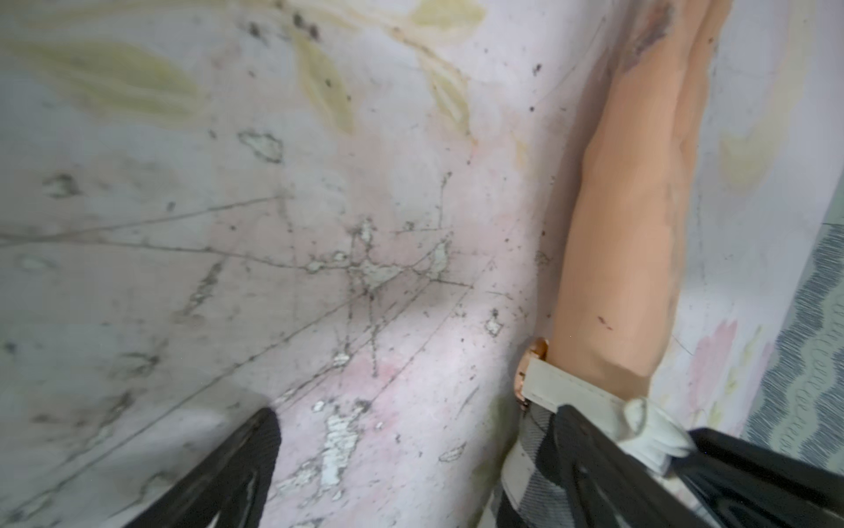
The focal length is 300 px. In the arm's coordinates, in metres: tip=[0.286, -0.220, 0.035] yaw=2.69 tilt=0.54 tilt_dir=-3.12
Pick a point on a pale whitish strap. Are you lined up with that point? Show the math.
Pale whitish strap: at (649, 435)
Going straight down, the gripper lands at: (390, 386)
Error right in the image ~ 0.073 m
Error up in the image ~ -0.008 m
Image right, in the arm's axes = (cos(yaw), sin(yaw)) = (cos(2.69), sin(2.69)) = (-0.900, 0.436)
Image up, in the arm's axes = (-sin(yaw), cos(yaw)) = (-0.436, -0.900)
Move = error right * image right + error up * image up = 0.073 * (-0.900, 0.436) + (-0.008) * (-0.436, -0.900) = (-0.062, 0.039) m
Target = tip + move = (0.286, -0.220) + (-0.062, 0.039) = (0.224, -0.181) m
Length of the move = sqrt((-0.062)**2 + 0.039**2) = 0.073 m
Lined up (within 0.02 m)? 0.073 >= 0.02, so no
